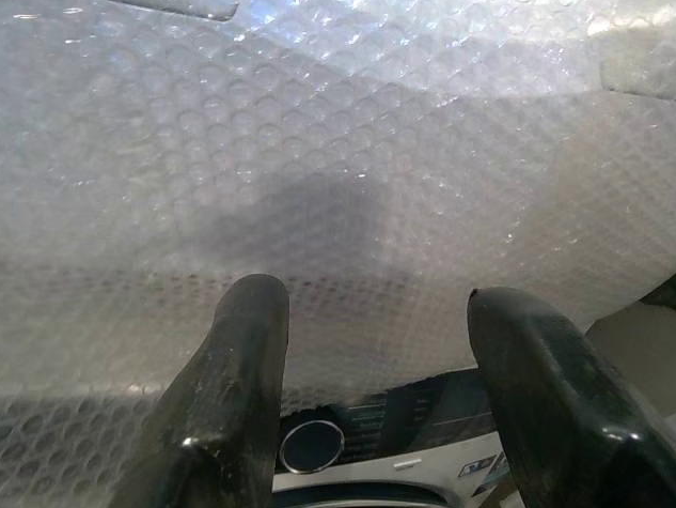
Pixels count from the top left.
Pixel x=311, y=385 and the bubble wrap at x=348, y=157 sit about 168mm from each other.
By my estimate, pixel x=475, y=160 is 184mm from the camera.
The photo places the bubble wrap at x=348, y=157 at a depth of 169mm.
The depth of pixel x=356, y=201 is 184mm.
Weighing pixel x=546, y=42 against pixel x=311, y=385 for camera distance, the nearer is pixel x=546, y=42.
